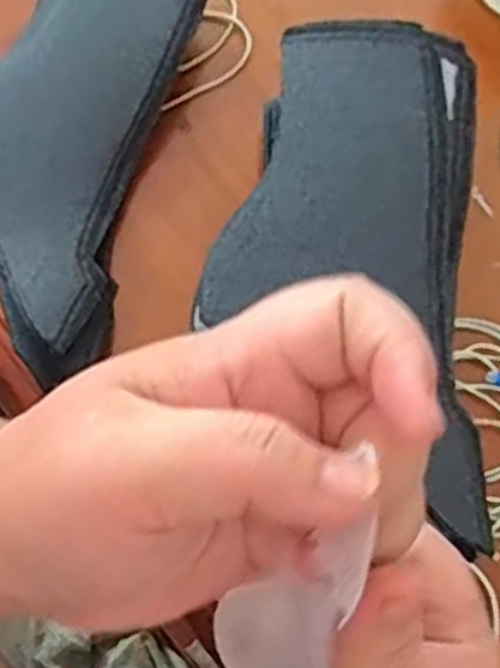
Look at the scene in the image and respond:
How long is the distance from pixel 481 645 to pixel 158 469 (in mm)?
128

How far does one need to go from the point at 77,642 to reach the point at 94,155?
14.84 inches

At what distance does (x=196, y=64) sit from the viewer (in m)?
0.509

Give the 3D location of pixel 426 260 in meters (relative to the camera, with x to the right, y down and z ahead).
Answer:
(0.072, -0.027, 0.381)

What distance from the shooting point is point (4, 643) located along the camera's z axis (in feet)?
2.356

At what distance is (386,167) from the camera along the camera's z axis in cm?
39.9

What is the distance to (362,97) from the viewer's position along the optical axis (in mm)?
415

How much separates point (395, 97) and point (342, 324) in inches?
9.20

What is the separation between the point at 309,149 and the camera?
40.2 cm

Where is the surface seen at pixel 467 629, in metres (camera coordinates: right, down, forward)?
(0.064, 0.087, 0.253)

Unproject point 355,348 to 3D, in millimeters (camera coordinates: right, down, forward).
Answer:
(24, 4, 205)

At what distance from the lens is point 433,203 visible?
0.396 metres

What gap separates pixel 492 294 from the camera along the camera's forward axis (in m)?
0.459

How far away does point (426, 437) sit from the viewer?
194 mm

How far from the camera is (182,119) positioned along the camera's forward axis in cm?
50.1
